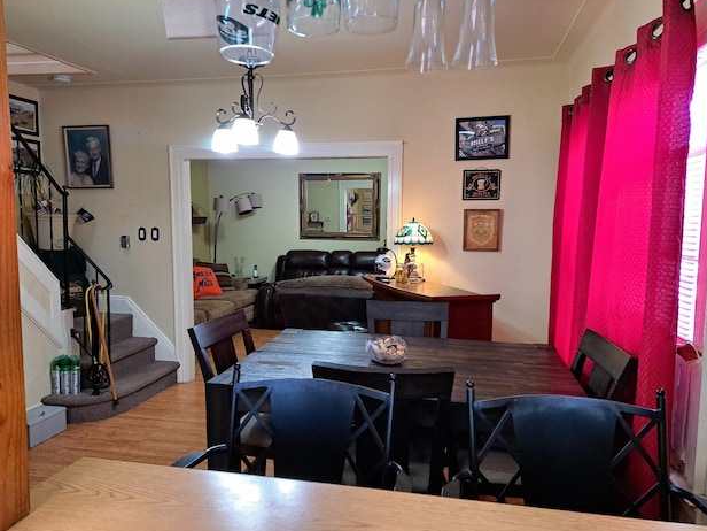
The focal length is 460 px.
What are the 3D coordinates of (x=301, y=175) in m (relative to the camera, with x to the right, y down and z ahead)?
(-0.85, -1.46, 7.51)

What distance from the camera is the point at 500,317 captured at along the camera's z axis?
12.1ft

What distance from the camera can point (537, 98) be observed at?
349 centimetres

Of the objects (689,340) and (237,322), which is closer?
(689,340)

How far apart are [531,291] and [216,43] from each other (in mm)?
2892

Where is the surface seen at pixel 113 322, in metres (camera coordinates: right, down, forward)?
(-2.08, 0.49, 4.00)

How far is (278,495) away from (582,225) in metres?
2.00

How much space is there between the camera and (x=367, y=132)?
3.75 meters

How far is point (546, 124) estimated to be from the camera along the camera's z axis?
3496mm

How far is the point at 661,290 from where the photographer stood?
149cm

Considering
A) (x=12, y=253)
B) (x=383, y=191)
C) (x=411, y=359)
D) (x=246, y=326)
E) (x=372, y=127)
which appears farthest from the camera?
(x=383, y=191)

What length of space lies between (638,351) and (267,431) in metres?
1.30

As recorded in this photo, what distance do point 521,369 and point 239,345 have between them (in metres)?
3.88

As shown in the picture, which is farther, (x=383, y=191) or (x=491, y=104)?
(x=383, y=191)

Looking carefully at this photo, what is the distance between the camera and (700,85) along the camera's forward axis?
1.54 meters

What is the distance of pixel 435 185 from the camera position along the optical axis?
3717 millimetres

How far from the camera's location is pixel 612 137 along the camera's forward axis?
194 centimetres

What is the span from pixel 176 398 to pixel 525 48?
3.71 metres

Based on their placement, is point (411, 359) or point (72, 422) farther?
point (72, 422)

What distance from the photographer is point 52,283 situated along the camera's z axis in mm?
3363

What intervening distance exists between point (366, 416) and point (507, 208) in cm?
265

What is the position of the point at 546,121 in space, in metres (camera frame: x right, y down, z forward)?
(1.45, -1.08, 3.49)

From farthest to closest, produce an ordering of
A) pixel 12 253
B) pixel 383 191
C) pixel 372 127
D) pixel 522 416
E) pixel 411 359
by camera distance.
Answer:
pixel 383 191
pixel 372 127
pixel 411 359
pixel 522 416
pixel 12 253
